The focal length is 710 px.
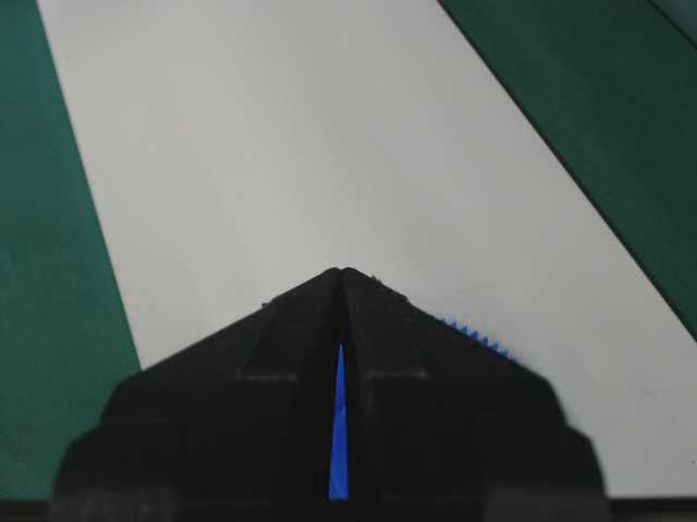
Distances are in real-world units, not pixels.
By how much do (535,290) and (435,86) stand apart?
0.14m

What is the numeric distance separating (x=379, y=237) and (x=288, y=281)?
0.161 ft

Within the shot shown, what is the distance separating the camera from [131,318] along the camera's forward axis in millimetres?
329

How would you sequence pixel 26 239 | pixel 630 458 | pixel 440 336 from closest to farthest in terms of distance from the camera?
pixel 440 336
pixel 630 458
pixel 26 239

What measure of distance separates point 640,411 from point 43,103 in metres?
0.35

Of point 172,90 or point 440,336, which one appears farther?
point 172,90

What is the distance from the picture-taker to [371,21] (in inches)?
16.50

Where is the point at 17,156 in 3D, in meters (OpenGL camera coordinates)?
(-0.179, 0.063, -0.389)

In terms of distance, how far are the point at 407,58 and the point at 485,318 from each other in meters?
0.17

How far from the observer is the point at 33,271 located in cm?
35.1

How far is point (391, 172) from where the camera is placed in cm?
36.3

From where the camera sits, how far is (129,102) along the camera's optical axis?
0.40 metres

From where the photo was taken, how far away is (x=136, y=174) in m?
0.38

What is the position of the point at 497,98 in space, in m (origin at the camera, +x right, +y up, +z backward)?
(0.084, 0.094, -0.387)

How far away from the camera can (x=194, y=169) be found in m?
0.38

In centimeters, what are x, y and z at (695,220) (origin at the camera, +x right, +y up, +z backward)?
(17.5, 2.5, -35.3)

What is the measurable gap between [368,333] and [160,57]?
364mm

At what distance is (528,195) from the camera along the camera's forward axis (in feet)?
1.15

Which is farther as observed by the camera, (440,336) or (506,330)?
(506,330)

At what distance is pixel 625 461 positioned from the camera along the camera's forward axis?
0.919ft

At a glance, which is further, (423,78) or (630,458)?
(423,78)

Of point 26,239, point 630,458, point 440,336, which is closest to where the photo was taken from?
point 440,336

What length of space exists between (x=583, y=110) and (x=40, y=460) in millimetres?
329
